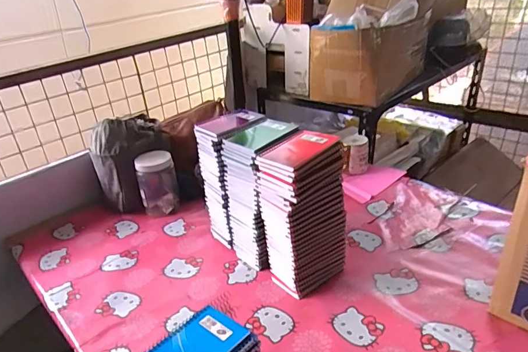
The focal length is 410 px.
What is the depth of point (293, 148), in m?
0.704
